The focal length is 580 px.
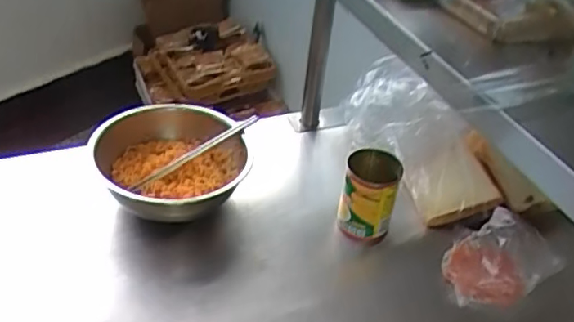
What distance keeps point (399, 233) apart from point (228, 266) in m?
0.27

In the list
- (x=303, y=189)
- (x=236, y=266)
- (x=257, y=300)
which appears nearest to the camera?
(x=257, y=300)

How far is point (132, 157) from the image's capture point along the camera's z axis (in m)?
0.86

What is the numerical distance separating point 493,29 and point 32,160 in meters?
0.69

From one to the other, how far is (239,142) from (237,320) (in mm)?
277

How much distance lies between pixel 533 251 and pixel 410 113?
0.28 m

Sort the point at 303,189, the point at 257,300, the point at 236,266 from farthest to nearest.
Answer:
the point at 303,189 > the point at 236,266 > the point at 257,300

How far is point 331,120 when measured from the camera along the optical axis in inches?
40.44

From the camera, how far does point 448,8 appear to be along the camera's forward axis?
68.4 cm

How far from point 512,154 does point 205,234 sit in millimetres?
469

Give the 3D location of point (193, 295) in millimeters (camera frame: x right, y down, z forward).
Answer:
(-119, 170, 734)

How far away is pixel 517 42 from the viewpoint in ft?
2.08

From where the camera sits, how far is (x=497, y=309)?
2.411 feet

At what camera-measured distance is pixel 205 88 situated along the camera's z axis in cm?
194.5

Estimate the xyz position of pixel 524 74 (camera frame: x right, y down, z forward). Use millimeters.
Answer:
(237, -86, 577)

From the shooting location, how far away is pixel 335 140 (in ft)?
3.35

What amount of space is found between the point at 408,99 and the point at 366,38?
0.16m

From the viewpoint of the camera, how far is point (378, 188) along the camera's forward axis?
0.74 metres

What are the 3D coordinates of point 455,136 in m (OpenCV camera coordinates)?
(0.266, -0.039, 0.914)

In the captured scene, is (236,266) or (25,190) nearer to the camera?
(236,266)

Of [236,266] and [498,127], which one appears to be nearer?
[236,266]

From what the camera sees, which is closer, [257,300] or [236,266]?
[257,300]

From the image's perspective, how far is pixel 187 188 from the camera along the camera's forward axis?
0.80 metres
